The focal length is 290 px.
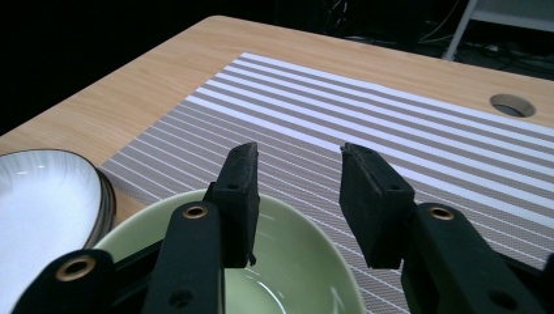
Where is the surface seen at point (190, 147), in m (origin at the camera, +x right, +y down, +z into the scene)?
(-0.100, -0.011, 0.329)

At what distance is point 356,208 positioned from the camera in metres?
0.092

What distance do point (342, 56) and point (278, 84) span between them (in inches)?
5.03

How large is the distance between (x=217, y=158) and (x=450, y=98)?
0.310 m

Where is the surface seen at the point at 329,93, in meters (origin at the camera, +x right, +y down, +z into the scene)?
(0.074, -0.087, 0.390)

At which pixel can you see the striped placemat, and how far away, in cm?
(392, 143), 32.0 cm

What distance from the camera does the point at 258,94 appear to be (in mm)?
396

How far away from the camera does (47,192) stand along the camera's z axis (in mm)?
266

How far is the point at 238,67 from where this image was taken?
1.474ft

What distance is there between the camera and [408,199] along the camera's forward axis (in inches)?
2.87

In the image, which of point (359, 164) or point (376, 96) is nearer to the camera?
point (359, 164)

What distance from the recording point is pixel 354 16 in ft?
5.941

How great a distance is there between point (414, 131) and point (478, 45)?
1923 mm

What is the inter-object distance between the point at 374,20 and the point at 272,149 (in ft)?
5.712

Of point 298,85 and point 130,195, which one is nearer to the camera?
point 130,195

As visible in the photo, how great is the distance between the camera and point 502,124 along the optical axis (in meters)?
0.334

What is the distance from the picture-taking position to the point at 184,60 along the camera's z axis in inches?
18.51

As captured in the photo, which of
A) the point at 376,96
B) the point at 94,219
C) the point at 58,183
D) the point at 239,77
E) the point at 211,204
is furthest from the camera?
the point at 239,77
